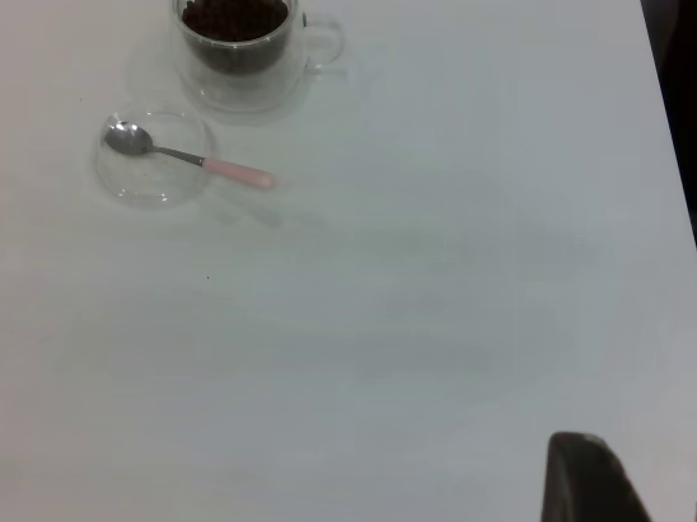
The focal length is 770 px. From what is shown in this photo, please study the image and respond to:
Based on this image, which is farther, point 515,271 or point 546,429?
point 515,271

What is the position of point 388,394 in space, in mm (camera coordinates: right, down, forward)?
(25, 83, 479)

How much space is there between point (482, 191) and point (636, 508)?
47.1cm

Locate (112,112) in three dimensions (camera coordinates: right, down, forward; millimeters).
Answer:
(-174, -110, 576)

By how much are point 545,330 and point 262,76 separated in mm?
269

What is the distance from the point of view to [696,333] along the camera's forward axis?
1.679ft

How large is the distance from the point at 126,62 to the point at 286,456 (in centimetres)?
33.2

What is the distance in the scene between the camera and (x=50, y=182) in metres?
0.543

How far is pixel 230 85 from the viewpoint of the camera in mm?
567

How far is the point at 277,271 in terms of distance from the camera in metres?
0.518

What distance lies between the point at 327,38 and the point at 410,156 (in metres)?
0.130

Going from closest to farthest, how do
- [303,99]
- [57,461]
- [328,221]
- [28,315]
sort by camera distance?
[57,461], [28,315], [328,221], [303,99]

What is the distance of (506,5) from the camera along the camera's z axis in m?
0.652

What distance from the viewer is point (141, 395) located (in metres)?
0.471

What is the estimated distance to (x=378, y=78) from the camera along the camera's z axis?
606 mm

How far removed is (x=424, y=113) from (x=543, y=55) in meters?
0.117

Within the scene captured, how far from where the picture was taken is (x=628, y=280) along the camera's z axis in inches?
20.83

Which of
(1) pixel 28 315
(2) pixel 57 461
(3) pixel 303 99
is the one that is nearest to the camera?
(2) pixel 57 461

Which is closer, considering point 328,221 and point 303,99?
point 328,221

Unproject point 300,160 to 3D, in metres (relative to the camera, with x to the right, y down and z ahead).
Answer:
(-0.035, -0.073, 0.564)

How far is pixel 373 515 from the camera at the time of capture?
44.3 cm

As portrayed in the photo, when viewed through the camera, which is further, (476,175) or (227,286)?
(476,175)

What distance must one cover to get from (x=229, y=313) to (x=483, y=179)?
209 mm
